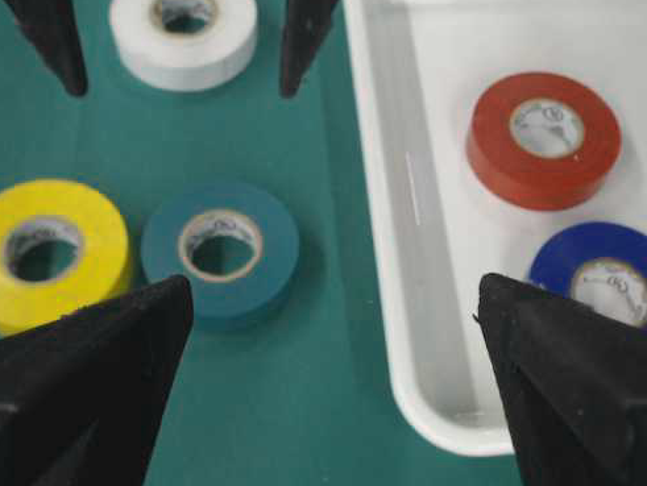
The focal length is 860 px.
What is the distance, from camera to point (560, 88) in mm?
424

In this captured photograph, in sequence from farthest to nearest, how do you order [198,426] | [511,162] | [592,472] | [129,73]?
[129,73] > [511,162] > [198,426] > [592,472]

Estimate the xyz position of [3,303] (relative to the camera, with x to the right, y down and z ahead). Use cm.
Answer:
(-13.1, 2.5, 35.3)

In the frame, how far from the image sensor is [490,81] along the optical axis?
44.8 centimetres

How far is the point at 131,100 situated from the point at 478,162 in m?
0.17

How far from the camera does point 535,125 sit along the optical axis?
0.42 metres

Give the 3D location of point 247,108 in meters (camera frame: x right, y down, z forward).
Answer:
(-0.038, -0.067, 0.432)

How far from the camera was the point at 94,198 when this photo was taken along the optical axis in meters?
0.38

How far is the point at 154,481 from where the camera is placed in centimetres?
33.8

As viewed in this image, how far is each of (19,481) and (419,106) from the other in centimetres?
36.8

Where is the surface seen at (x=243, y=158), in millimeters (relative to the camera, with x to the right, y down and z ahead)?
(-39, -41, 417)

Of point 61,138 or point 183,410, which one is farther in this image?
point 61,138

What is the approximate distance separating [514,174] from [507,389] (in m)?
0.27

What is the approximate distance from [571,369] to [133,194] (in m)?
0.32

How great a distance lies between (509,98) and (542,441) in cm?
31.8

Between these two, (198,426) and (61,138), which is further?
(61,138)

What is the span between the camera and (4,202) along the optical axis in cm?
37.7

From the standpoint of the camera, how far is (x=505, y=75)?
1.476 ft

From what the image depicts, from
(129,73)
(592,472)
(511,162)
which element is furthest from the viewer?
(129,73)

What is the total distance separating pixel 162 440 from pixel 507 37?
0.28 m

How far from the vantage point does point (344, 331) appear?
37.4 cm

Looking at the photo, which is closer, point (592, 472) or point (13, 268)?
point (592, 472)

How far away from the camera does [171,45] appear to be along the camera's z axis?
42.7 cm
